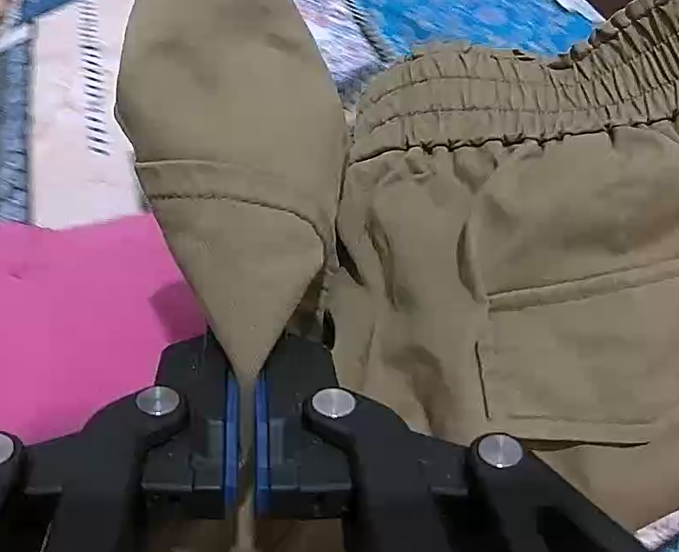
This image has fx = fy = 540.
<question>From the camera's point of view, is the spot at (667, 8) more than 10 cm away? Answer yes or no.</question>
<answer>yes</answer>
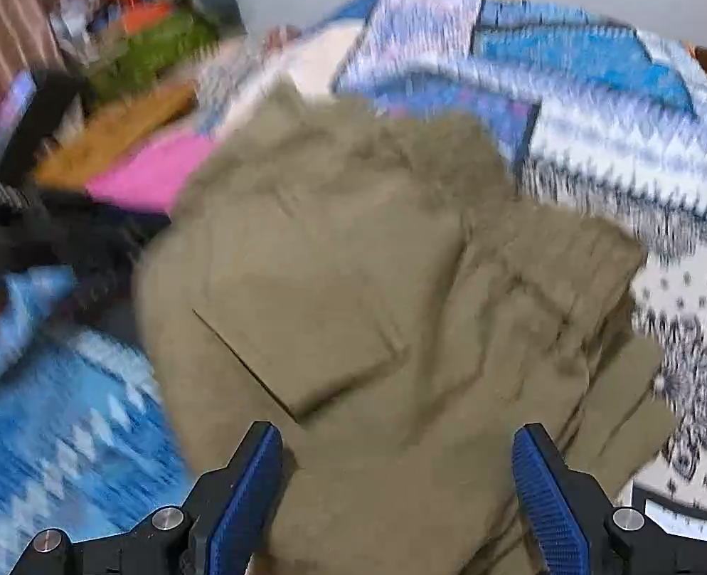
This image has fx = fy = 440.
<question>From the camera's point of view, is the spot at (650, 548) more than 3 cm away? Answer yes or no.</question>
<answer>yes</answer>
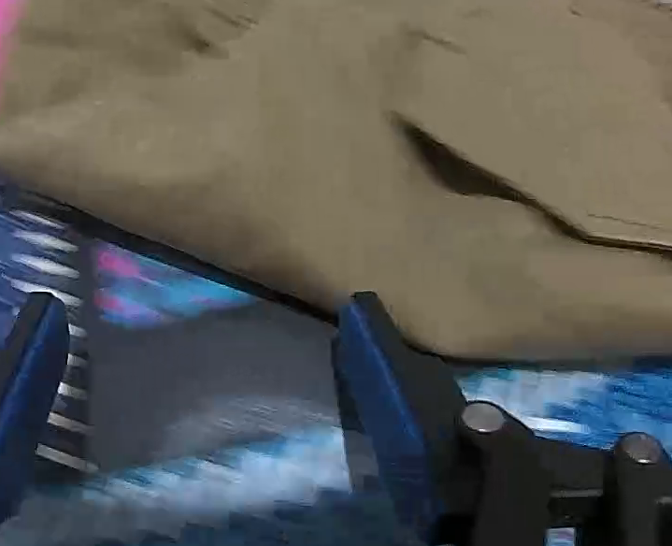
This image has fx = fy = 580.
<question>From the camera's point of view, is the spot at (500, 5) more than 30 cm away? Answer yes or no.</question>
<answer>no</answer>
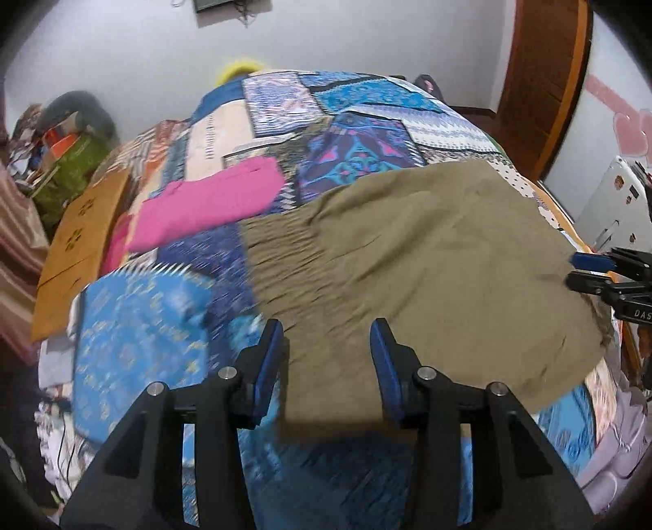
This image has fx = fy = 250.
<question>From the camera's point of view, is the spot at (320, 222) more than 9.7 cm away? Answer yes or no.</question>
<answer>yes</answer>
